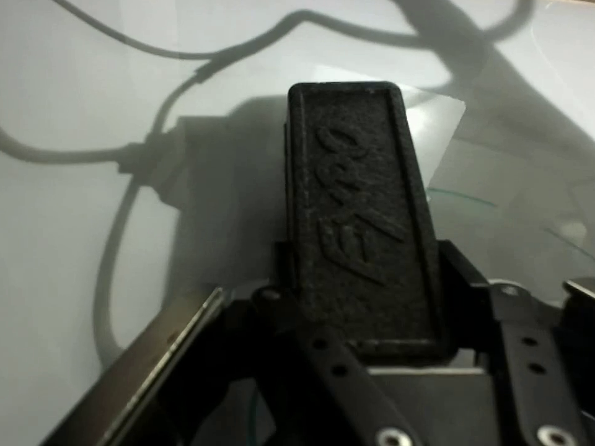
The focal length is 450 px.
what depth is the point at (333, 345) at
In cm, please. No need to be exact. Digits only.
9
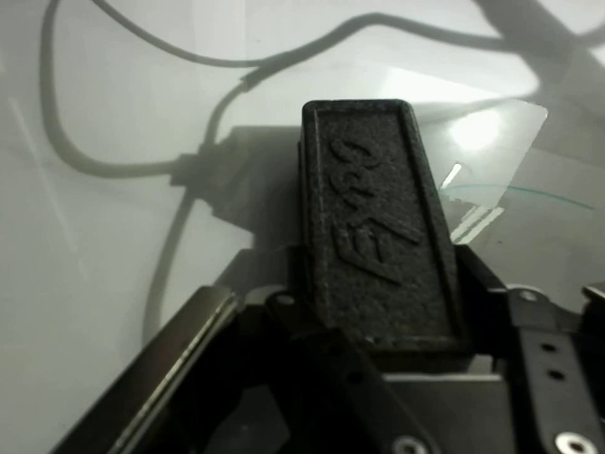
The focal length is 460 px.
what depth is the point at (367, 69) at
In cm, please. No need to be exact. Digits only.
32
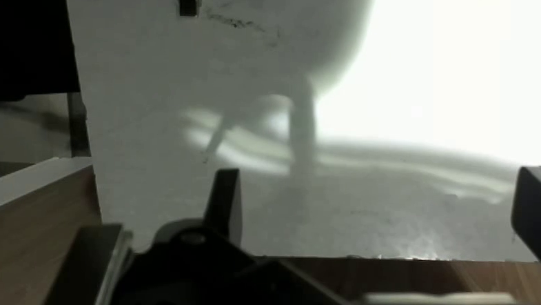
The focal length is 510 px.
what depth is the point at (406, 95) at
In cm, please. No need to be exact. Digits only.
24
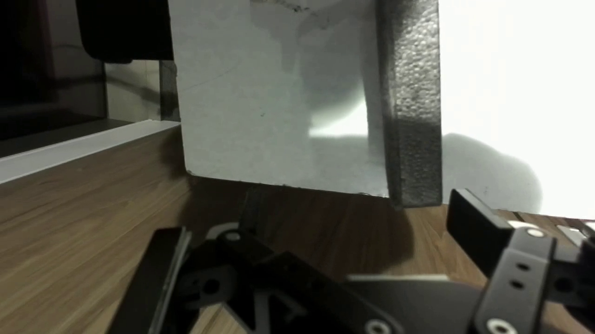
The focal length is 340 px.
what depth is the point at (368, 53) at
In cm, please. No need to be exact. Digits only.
22
